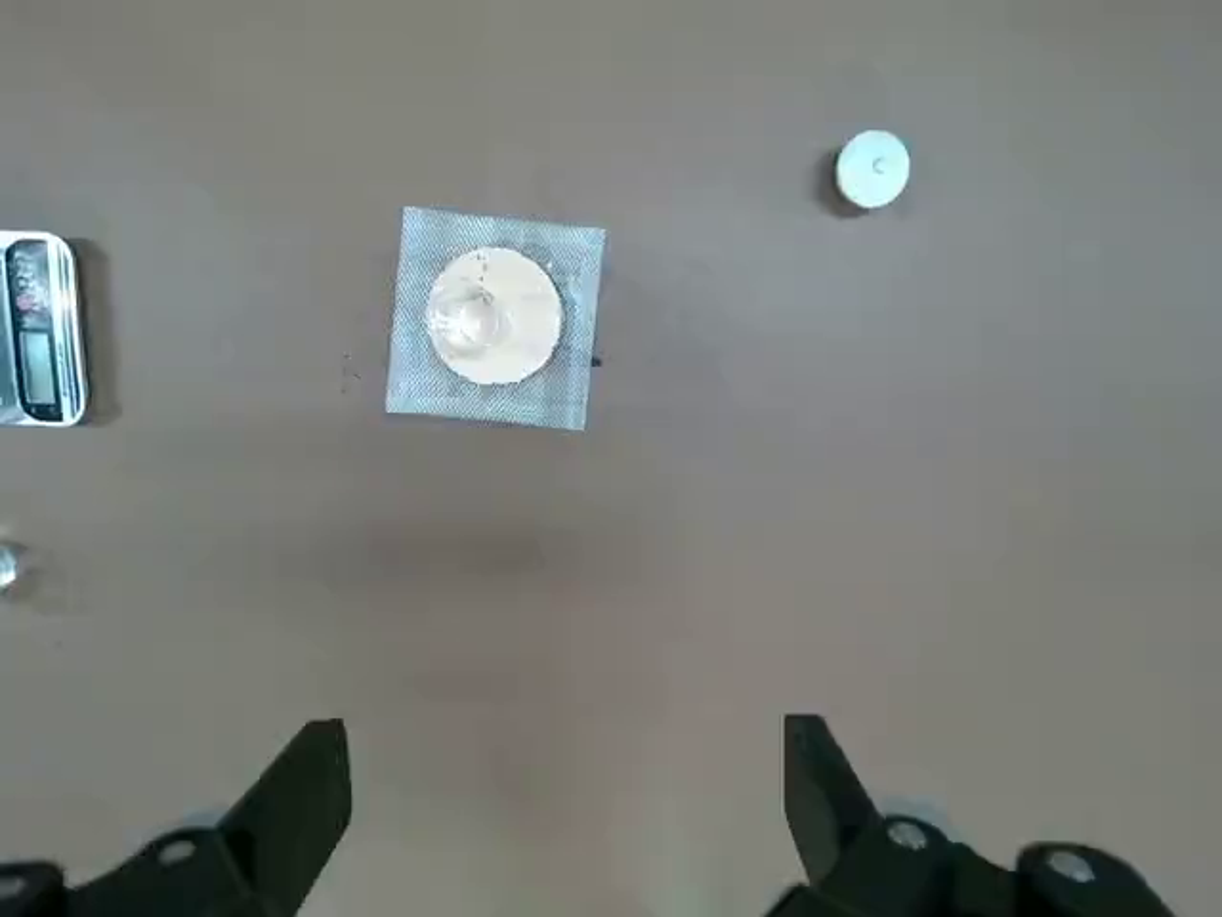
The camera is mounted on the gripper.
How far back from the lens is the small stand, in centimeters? About 45.4 cm from the camera.
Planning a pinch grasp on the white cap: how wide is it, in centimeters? Best guess: 5.2 cm.
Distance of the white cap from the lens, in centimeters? It's 52.2 cm away.
